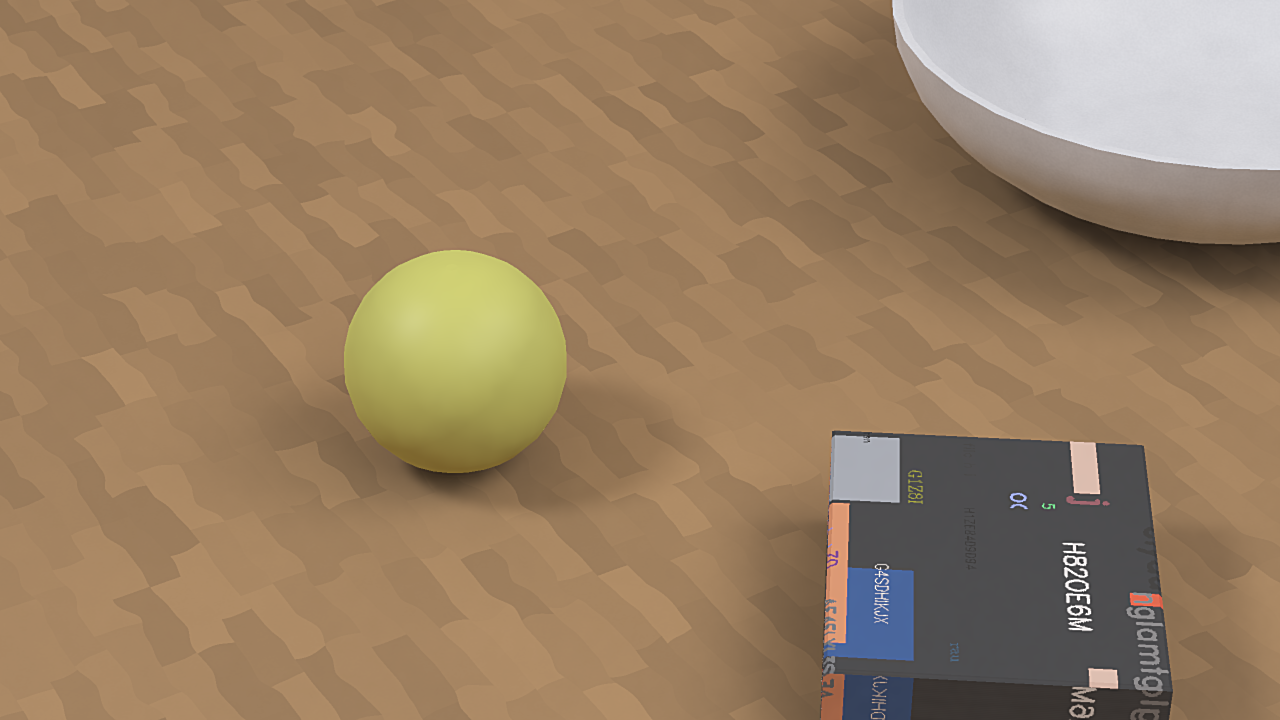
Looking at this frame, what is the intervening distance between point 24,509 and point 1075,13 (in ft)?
1.251

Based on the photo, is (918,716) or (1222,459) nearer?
(918,716)

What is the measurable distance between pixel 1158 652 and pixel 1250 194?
18.2 cm

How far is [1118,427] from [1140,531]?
8.7 centimetres

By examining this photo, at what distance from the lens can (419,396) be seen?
70.0 cm

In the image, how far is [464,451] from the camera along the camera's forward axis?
0.709 meters

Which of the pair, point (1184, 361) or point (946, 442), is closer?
point (946, 442)

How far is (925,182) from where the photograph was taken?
2.814ft

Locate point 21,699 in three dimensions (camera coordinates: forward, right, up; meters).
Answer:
(0.661, -0.143, -0.079)

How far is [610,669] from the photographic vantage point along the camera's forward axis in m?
0.671

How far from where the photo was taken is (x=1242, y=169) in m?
0.763

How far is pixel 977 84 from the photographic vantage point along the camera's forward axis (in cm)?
87.9

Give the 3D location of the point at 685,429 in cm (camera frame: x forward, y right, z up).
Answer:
(75.1, 1.2, -1.8)

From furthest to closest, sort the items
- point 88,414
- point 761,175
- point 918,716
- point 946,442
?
point 761,175 → point 88,414 → point 946,442 → point 918,716

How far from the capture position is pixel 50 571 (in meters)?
0.701

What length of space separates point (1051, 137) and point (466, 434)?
0.189 metres

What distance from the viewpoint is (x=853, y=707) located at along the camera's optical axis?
63.2 cm

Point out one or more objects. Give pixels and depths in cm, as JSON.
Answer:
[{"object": "box", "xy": [991, 581], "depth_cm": 65.3}]
